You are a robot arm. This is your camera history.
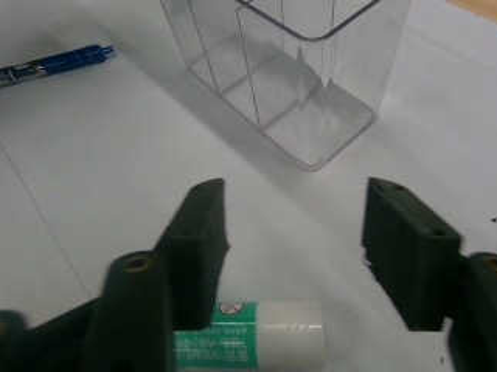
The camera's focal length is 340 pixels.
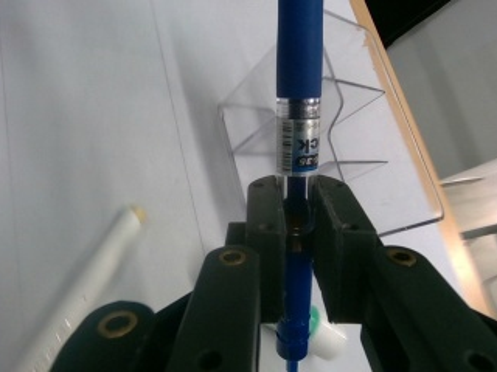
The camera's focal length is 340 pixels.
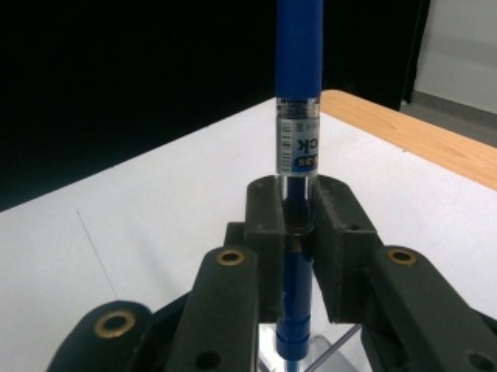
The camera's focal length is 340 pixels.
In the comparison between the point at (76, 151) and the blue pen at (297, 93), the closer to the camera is the blue pen at (297, 93).
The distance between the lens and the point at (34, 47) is 448 mm.
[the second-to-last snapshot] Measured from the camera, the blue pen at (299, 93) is 88 mm away.
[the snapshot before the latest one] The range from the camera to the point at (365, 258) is 75 mm.
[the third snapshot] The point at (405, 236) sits 256 mm from the camera.
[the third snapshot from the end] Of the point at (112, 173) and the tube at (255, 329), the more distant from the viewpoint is the point at (112, 173).
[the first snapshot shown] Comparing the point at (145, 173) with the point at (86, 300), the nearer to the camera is the point at (86, 300).
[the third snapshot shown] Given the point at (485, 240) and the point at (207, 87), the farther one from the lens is the point at (207, 87).
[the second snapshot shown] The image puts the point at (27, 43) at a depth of 194 mm.
